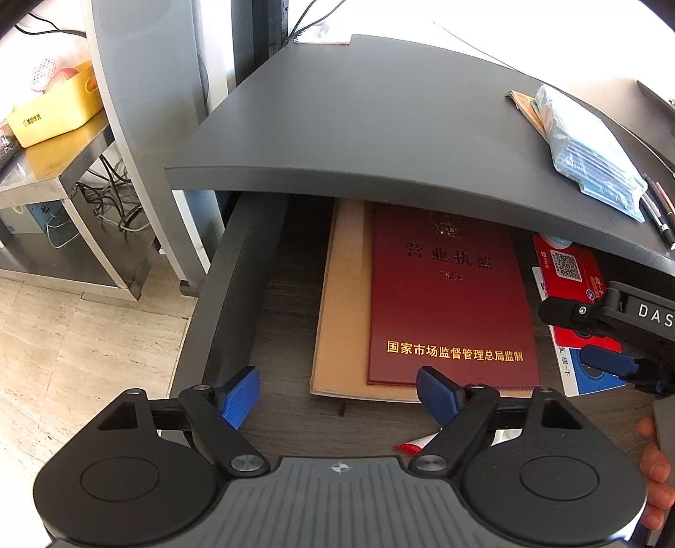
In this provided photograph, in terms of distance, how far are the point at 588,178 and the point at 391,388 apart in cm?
22.4

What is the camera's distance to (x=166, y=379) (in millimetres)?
677

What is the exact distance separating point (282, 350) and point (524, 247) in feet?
1.01

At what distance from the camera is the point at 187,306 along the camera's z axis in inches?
30.97

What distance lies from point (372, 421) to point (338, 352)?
63 millimetres

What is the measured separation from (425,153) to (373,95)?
98 mm

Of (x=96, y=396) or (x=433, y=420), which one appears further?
(x=96, y=396)

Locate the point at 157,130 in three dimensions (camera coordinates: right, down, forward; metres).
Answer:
(-0.285, -0.258, 0.374)

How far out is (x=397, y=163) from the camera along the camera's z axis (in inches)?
6.67

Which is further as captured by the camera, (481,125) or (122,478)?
(481,125)

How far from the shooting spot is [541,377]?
256mm

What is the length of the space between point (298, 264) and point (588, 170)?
0.895ft

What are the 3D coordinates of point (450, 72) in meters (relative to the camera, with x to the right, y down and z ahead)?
(0.140, -0.286, 0.307)

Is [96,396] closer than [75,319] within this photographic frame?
Yes

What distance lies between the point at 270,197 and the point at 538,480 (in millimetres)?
260

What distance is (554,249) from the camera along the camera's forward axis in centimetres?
34.3

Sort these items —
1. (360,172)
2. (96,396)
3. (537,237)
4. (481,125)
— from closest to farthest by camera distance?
(360,172) < (481,125) < (537,237) < (96,396)

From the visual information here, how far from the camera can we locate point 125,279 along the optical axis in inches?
21.66

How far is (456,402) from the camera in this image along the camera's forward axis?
99mm

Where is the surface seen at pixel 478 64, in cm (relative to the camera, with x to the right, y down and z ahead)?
(22.5, -38.1, 37.2)

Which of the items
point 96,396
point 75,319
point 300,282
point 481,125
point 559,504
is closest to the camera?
point 559,504

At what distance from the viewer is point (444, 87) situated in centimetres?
26.5

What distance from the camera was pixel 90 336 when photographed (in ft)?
2.32
